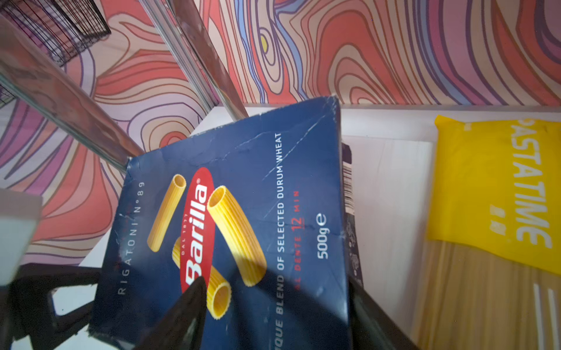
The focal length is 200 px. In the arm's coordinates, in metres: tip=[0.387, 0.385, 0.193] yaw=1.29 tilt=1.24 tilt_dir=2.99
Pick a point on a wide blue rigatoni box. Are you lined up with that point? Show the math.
Wide blue rigatoni box: at (230, 209)
Spot straight below the gripper: (267, 286)
Gap right in the image ≈ -0.018 m
Gap up in the image ≈ 0.037 m
Image right, in the arm's axes = (cos(yaw), sin(yaw)) = (cos(1.29), sin(1.29)) = (0.277, 0.961)
Image up, in the arm's axes = (-sin(yaw), cos(yaw)) = (-0.961, 0.277)
Move = gap right × image right + gap up × image up = -0.018 × (0.277, 0.961) + 0.037 × (-0.961, 0.277) = (-0.041, -0.007) m
Goal = tip + move = (0.387, 0.385) + (-0.041, -0.007) = (0.346, 0.378) m
Distance to move = √((-0.041)² + (-0.007)²) = 0.042 m
Lined up (within 0.02 m)? 0.042 ≥ 0.02, so no
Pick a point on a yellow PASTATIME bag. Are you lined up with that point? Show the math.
Yellow PASTATIME bag: at (495, 207)
Spot straight below the gripper: (267, 286)
Gap right in the image ≈ 0.157 m
Gap up in the image ≈ 0.057 m
Image right, in the arm's axes = (cos(yaw), sin(yaw)) = (cos(1.29), sin(1.29)) = (0.277, 0.961)
Image up, in the arm's axes = (-sin(yaw), cos(yaw)) = (-0.961, 0.277)
Move = gap right × image right + gap up × image up = 0.157 × (0.277, 0.961) + 0.057 × (-0.961, 0.277) = (-0.011, 0.167) m
Goal = tip + move = (0.387, 0.385) + (-0.011, 0.167) = (0.376, 0.552) m
Distance to move = √((-0.011)² + 0.167²) = 0.167 m
Lined up (within 0.02 m)? 0.167 ≥ 0.02, so no
